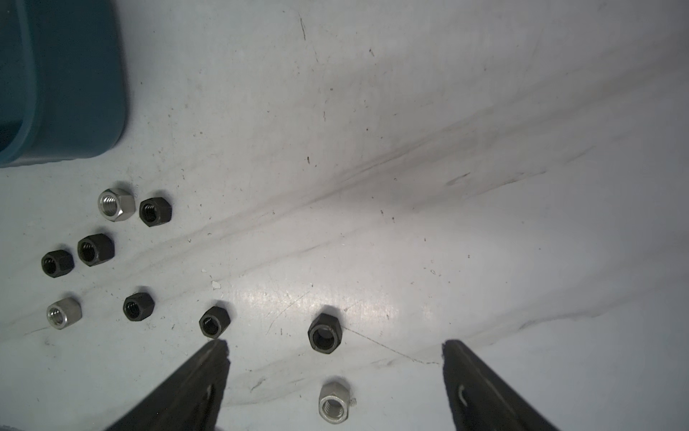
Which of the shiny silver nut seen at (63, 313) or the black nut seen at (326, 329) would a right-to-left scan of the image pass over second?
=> the shiny silver nut
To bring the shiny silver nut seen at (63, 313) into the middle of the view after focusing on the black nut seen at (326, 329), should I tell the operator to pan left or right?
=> left
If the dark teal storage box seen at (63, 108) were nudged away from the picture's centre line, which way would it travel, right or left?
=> left
